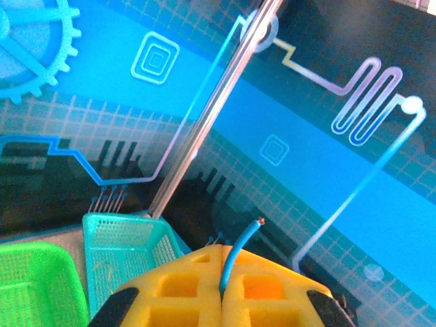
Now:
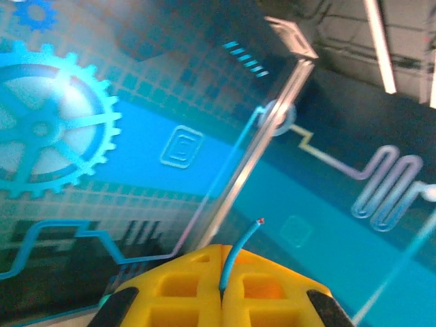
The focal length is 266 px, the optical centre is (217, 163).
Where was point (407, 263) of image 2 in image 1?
[376, 174]
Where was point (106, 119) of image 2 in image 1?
[61, 16]
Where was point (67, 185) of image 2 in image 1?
[27, 95]
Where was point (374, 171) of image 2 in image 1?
[355, 85]
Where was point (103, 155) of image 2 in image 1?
[65, 62]
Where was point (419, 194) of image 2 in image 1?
[396, 107]
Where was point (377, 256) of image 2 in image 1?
[349, 169]
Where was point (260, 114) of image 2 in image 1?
[241, 27]
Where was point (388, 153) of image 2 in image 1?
[371, 66]
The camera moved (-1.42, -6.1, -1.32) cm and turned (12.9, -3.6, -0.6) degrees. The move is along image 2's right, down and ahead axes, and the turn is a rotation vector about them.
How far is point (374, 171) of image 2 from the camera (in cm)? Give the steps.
Match in image 1: (355, 85)
Lens distortion: small
Corrected for the turn = (355, 85) rotated by (-12.9, 3.6, 0.6) degrees = (372, 147)
Disparity in y = 147 - 171 = -24 px
Pixels from centre = 147 - 163 = -16 px
Depth = (focal length * move down - pixels from centre * move ahead) / disparity = (266 * (-6.1) - (-16) * (-1.32)) / (-24) = (-1622.6 - 21.12) / (-24) = -1643.72 / (-24) = 68.5 cm
